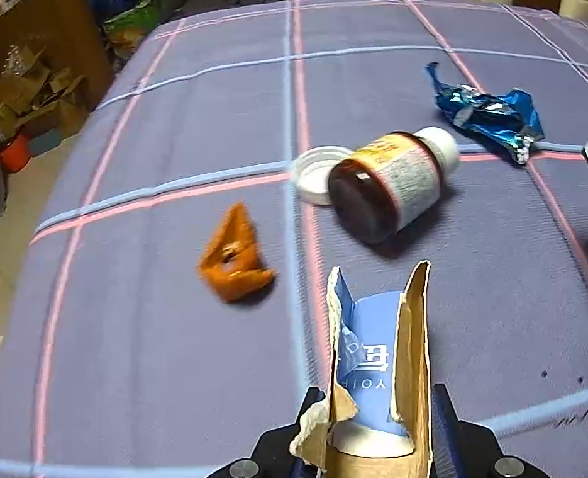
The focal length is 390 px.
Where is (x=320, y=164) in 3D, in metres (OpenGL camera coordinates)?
(0.015, 0.044, -0.227)

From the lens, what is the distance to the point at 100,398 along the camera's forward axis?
16.5 centimetres

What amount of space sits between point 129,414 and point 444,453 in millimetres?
145

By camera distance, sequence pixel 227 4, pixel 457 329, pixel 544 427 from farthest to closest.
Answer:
1. pixel 227 4
2. pixel 457 329
3. pixel 544 427

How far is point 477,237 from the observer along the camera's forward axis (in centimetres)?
19.0

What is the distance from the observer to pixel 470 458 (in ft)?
0.22

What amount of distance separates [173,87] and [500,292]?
12.93 inches

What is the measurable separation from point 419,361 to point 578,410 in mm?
96

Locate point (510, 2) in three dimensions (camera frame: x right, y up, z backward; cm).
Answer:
(38.8, 49.5, -57.8)

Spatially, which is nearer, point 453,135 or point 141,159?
point 453,135

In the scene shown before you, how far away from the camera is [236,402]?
0.15 meters

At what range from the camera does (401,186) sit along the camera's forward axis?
0.17m

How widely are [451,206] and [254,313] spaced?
12.3 centimetres

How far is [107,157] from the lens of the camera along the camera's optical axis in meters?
0.29

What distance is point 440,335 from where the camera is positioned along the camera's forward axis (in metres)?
0.16

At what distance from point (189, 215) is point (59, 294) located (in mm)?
98

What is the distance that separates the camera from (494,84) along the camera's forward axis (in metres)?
0.29

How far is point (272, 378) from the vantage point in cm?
16.0

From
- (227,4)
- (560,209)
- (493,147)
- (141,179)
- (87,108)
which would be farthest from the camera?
(227,4)

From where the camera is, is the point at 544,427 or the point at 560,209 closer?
the point at 544,427

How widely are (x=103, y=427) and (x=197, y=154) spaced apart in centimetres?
18.3

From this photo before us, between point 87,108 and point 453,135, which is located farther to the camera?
point 87,108

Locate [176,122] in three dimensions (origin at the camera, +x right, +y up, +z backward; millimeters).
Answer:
(-99, 96, -298)
